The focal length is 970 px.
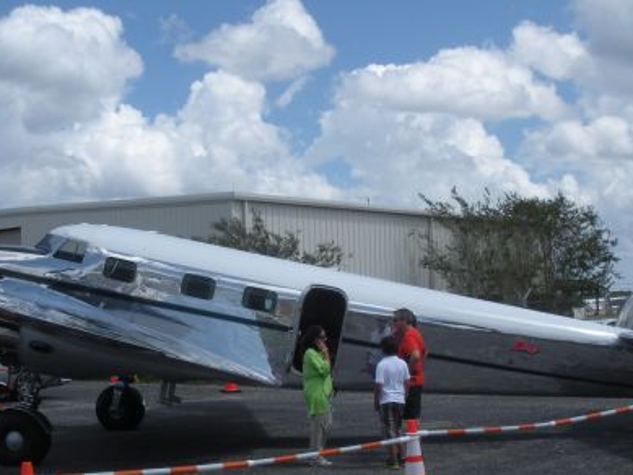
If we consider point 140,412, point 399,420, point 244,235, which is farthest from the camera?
point 244,235

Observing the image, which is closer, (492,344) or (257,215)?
(492,344)

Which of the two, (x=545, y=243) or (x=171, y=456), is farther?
(x=545, y=243)

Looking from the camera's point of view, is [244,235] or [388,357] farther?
[244,235]

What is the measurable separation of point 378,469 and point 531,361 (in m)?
2.57

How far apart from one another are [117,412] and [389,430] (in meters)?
5.43

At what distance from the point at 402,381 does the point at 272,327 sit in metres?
1.96

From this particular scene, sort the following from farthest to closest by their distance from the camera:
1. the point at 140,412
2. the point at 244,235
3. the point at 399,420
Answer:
the point at 244,235 > the point at 140,412 > the point at 399,420

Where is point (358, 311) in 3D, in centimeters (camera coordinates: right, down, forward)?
(53, 92, 1198)

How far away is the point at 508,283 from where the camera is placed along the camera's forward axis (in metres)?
37.9

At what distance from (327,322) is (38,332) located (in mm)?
3452

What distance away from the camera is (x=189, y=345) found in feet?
38.0

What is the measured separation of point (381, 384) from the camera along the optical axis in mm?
10450

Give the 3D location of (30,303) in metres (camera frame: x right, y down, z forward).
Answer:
(-3.42, 0.79, 11.66)

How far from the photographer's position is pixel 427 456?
1152 cm

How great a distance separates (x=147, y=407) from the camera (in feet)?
60.1

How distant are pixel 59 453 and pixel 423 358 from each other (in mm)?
4836

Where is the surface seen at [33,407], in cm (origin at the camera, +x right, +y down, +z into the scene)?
(-337, 203, 1161)

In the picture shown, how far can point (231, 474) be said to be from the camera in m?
10.8

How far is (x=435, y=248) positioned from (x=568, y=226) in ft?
17.8

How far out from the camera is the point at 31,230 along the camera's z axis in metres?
37.4

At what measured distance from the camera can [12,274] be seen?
39.9ft

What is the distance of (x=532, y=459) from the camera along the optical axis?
10.9 metres
